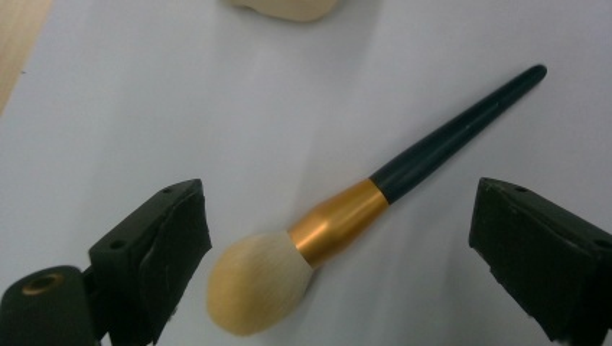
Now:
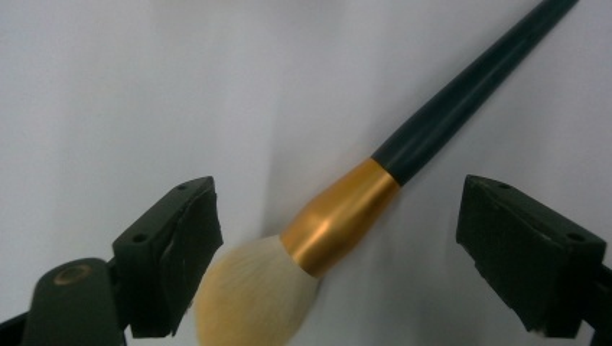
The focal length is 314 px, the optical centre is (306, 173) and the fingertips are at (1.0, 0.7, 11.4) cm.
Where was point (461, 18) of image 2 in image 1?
[451, 83]
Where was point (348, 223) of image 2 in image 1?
[344, 226]
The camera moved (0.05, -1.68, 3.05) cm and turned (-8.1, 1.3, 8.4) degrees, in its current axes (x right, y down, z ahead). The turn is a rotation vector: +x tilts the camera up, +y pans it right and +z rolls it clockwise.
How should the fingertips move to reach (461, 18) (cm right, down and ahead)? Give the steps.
Match in image 1: (451, 83)
Lens distortion: small
Corrected for the turn = (451, 83) rotated by (8.1, -1.3, -8.4) degrees = (432, 13)
Shift in x = 432 - 461 = -29 px
Pixels from centre = 432 - 306 = 126 px
Depth = (focal length * move right - pixels from centre * move ahead) / shift = (314 * 0.05 - 126 * 3.05) / (-29) = (15.7 - 384.3) / (-29) = -368.6 / (-29) = 12.7 cm
Right of the camera = (x - centre x) * depth / focal length = (461 - 306) * 12.7 / 314 = 6.3 cm
Down from the camera = (y - centre y) * depth / focal length = (18 - 173) * 12.7 / 314 = -6.3 cm
Offset = (right, down, depth) - fingertips = (6.3, -6.3, 12.7) - (1.0, 0.7, 11.4) = (5.3, -7.0, 1.3) cm
Between the fingers? no
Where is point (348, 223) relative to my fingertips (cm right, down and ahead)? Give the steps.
Match in image 1: (344, 226)
Lens distortion: small
Corrected for the turn = (344, 226) rotated by (8.1, -1.3, -8.4) degrees = (340, 176)
Shift in y = 176 - 223 = -47 px
Pixels from centre = 176 - 173 = 3 px
Depth = (focal length * move down - pixels from centre * move ahead) / shift = (314 * (-1.68) - 3 * 3.05) / (-47) = (-527.52 - 9.15) / (-47) = -536.67 / (-47) = 11.4 cm
Right of the camera = (x - centre x) * depth / focal length = (348 - 306) * 11.4 / 314 = 1.5 cm
Down from the camera = (y - centre y) * depth / focal length = (223 - 173) * 11.4 / 314 = 1.8 cm
Offset = (right, down, depth) - fingertips = (1.5, 1.8, 11.4) - (1.0, 0.7, 11.4) = (0.5, 1.1, 0.0) cm
Between the fingers? maybe
